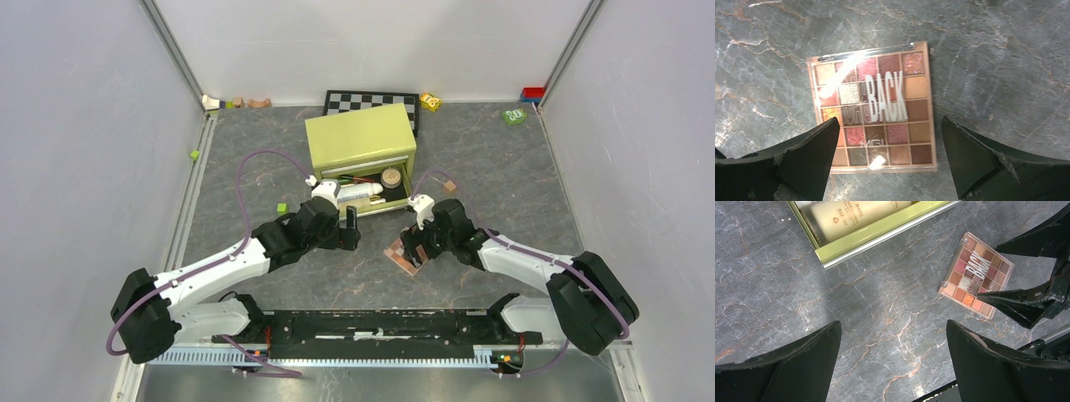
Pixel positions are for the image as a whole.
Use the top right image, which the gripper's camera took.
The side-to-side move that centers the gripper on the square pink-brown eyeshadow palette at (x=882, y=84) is 0.6 cm to the left.
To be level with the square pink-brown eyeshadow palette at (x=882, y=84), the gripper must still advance 2.8 cm.
